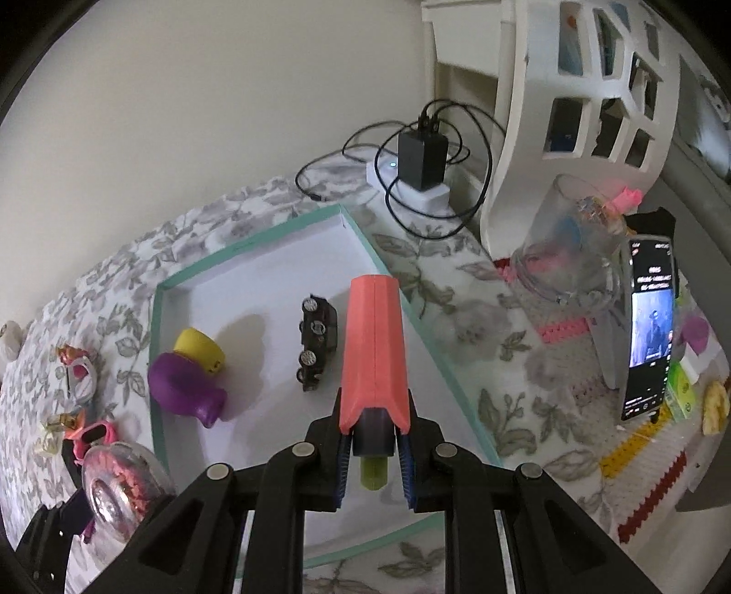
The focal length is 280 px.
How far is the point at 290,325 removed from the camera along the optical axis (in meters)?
0.235

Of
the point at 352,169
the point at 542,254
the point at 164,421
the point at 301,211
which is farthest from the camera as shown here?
the point at 352,169

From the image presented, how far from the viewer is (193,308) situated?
26.0cm

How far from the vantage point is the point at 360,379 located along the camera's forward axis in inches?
3.27

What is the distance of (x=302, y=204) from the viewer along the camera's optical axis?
0.345 meters

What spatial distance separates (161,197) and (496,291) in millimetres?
536

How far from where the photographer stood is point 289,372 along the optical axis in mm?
209

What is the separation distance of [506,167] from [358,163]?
0.821 ft

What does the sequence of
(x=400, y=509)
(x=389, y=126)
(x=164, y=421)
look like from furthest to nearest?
(x=389, y=126) > (x=164, y=421) > (x=400, y=509)

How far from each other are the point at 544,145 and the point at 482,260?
0.451ft

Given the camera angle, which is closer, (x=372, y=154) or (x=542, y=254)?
(x=542, y=254)

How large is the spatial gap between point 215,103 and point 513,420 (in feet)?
1.782

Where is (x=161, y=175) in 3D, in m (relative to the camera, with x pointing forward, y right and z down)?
(0.359, -0.349, -0.218)

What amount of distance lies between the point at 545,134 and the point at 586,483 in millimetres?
299

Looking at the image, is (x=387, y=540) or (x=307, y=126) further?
(x=307, y=126)

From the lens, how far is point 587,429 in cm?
15.8

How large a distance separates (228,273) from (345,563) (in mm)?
291

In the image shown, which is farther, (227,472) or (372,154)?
(372,154)

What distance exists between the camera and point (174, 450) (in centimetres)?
16.6

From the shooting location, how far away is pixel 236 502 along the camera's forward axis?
0.056m

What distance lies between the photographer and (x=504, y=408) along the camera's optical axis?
178mm

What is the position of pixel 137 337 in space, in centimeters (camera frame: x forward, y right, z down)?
(25.0, -27.1, 4.1)

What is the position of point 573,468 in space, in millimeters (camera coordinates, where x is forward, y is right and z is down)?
(139, 158, 125)
